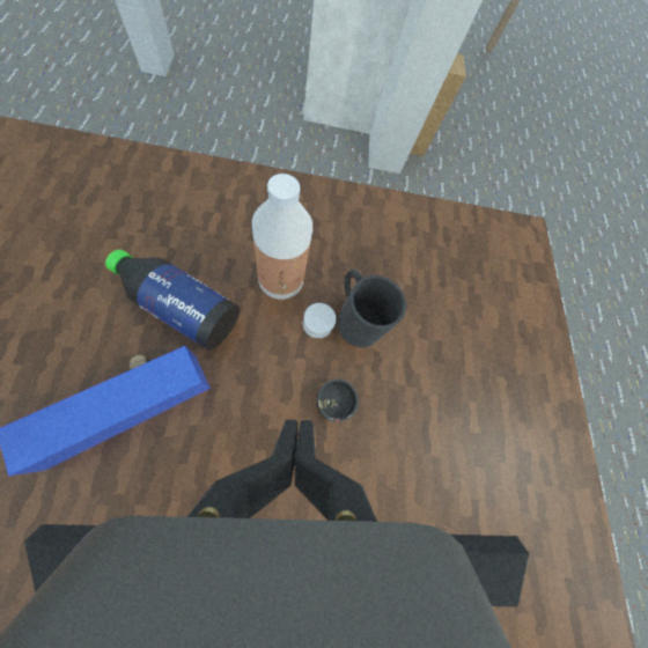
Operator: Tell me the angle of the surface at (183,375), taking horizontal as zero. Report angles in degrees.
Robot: 0
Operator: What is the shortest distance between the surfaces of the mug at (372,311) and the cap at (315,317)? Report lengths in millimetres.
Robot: 6
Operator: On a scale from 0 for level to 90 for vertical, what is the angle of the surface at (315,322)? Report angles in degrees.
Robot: 1
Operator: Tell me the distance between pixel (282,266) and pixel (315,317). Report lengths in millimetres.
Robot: 91
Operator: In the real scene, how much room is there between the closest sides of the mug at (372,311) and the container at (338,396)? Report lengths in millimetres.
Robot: 57
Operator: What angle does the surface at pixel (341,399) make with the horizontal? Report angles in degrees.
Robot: 0
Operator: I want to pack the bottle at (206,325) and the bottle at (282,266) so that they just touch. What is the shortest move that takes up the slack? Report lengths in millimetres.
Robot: 49
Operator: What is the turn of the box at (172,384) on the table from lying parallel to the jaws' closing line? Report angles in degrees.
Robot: 31
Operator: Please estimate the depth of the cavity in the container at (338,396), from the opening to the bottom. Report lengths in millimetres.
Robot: 20
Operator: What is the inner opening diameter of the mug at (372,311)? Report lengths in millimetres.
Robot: 64
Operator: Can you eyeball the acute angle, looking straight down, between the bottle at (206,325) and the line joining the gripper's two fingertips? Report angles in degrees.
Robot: 29
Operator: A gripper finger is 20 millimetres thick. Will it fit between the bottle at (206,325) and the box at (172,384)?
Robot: no
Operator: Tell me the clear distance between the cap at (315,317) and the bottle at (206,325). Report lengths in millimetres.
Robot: 86
